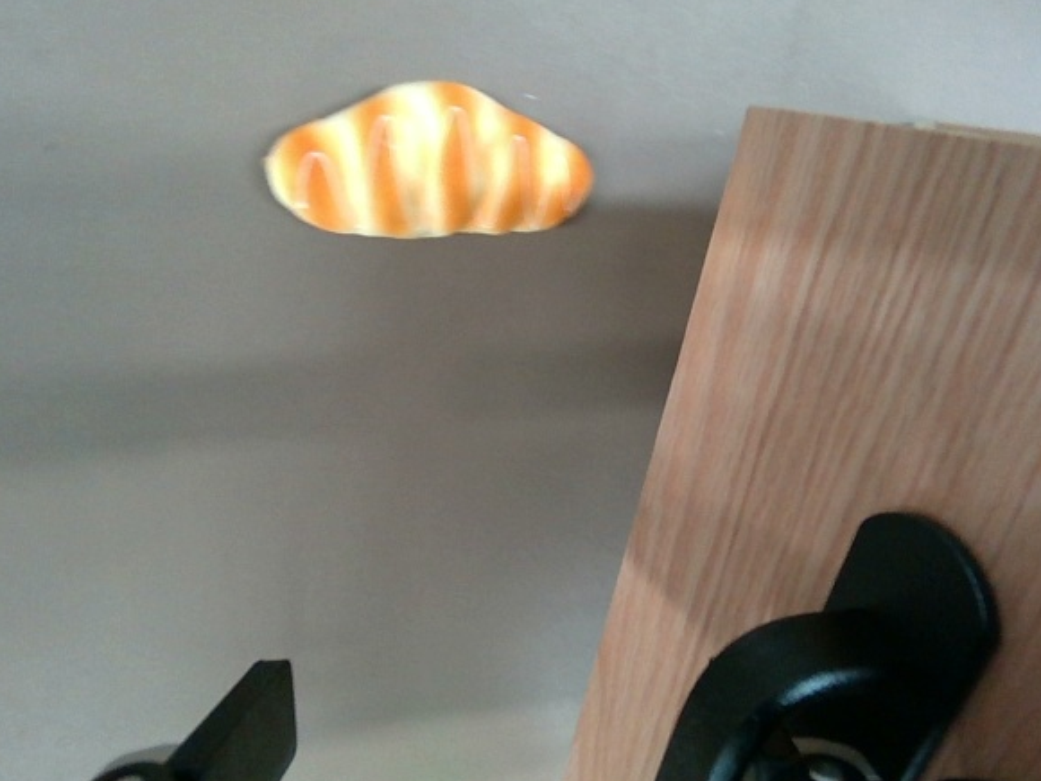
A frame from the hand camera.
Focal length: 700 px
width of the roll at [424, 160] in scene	60 mm
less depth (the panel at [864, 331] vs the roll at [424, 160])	the panel
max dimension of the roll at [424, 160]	133 mm
